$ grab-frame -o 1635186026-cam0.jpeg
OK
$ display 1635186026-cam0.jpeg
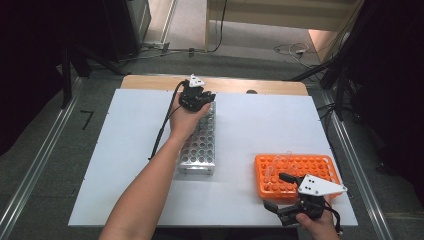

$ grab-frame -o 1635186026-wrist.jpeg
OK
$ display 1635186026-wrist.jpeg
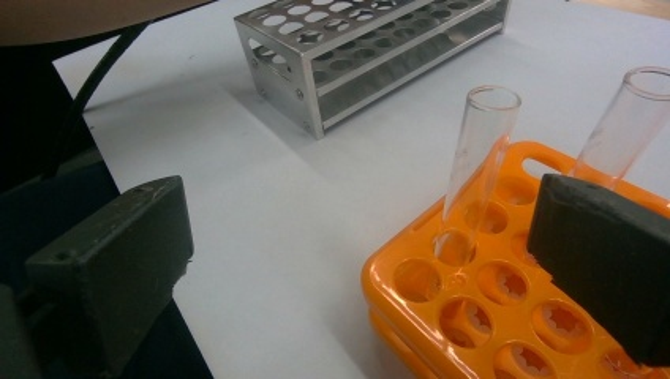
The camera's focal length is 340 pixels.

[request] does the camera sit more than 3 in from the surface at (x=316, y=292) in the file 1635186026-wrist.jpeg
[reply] Yep.
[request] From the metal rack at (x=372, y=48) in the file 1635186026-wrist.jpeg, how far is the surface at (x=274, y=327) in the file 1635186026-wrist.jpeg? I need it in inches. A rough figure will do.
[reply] I'd say 8 in.
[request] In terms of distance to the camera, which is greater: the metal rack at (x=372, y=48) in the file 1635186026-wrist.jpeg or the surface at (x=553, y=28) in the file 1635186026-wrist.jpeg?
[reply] The surface at (x=553, y=28) in the file 1635186026-wrist.jpeg, by depth.
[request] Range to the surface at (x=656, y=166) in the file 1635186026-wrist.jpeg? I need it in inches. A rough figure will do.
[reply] The camera is 9 in from the surface at (x=656, y=166) in the file 1635186026-wrist.jpeg.
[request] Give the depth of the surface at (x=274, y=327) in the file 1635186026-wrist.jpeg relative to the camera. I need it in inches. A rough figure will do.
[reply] I'd say 7 in.
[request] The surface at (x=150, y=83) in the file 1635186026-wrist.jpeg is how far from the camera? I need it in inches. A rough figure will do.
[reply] 15 in, roughly.
